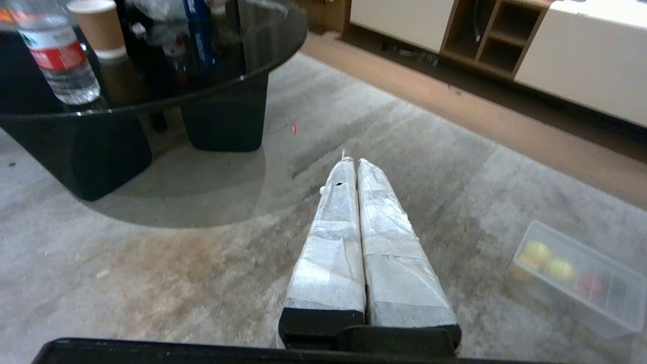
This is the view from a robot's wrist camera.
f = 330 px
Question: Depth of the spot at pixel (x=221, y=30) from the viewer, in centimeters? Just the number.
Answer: 83.7

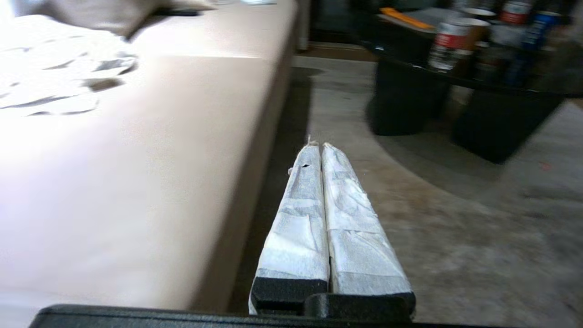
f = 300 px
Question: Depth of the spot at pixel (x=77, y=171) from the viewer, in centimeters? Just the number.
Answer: 44.6

